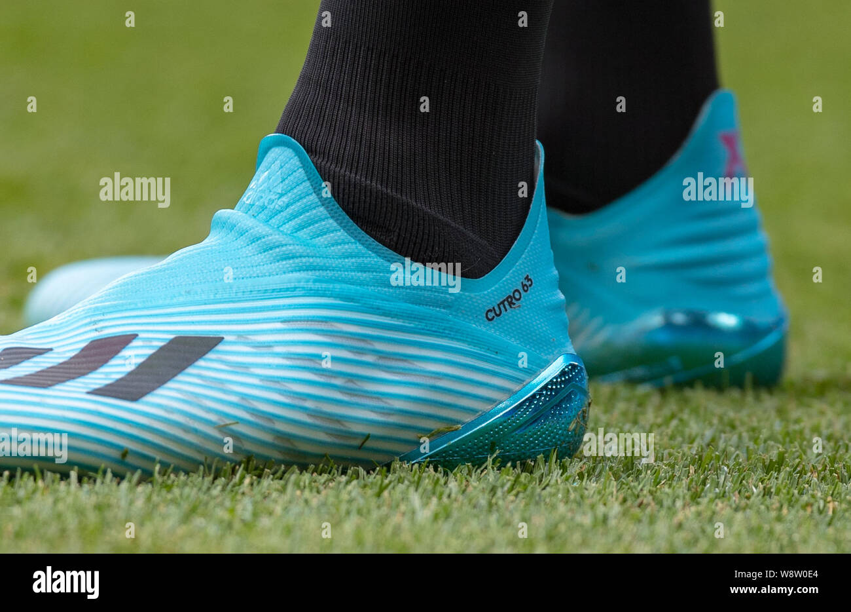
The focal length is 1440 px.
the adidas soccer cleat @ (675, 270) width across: 10.4 cm
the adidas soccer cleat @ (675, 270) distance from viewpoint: 66.2 cm
